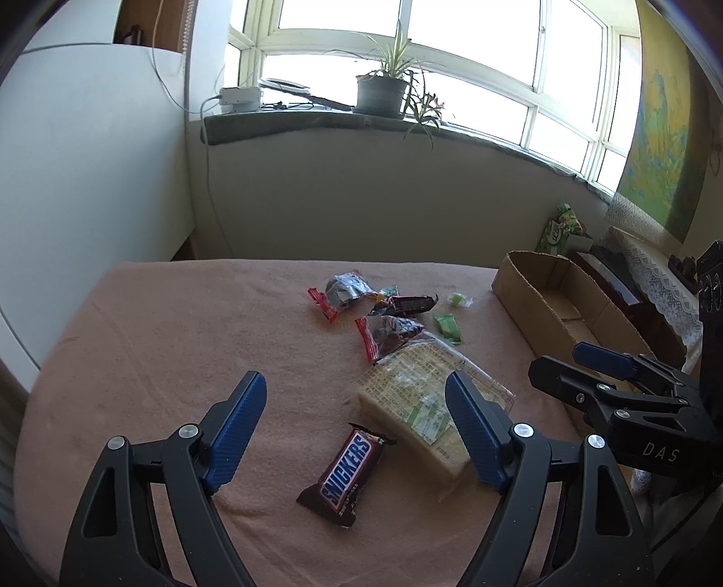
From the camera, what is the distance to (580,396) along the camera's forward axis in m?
0.097

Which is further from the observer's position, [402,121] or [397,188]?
[397,188]

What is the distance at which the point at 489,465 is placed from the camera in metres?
0.066

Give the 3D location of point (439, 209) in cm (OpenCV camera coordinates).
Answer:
(24.5, -27.0, 76.9)

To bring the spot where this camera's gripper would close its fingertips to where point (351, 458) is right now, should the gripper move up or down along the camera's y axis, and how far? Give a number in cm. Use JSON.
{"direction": "down", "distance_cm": 7.4}

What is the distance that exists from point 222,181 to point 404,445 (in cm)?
73.2

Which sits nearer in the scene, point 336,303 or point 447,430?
point 447,430

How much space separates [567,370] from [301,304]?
268 mm

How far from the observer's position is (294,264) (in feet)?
1.220

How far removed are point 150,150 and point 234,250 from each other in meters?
0.412

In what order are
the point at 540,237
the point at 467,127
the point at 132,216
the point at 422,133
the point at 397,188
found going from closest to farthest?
1. the point at 132,216
2. the point at 422,133
3. the point at 397,188
4. the point at 540,237
5. the point at 467,127

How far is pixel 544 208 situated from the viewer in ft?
2.594

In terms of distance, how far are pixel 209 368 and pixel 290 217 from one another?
0.581 metres

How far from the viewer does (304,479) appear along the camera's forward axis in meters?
0.167

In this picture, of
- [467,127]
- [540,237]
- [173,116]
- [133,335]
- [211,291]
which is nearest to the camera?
[133,335]

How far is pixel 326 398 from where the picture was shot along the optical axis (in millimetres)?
227

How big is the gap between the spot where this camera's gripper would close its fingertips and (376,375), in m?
0.089

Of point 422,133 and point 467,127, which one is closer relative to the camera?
point 422,133

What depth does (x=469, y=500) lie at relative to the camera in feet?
0.521

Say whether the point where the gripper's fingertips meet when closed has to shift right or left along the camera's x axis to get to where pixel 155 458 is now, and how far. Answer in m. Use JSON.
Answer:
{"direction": "left", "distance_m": 0.060}

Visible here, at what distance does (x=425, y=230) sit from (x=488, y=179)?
0.262 meters

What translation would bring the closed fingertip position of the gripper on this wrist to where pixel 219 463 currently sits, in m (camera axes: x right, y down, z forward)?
(-0.040, 0.013, -0.066)

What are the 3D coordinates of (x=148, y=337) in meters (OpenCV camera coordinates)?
(-0.230, 0.041, 0.243)

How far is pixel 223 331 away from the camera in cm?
26.8

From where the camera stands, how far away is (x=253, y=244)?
76.7cm

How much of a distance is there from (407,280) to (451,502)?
279 mm

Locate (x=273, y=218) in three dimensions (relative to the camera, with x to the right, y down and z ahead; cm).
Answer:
(-23.0, -22.6, 72.6)
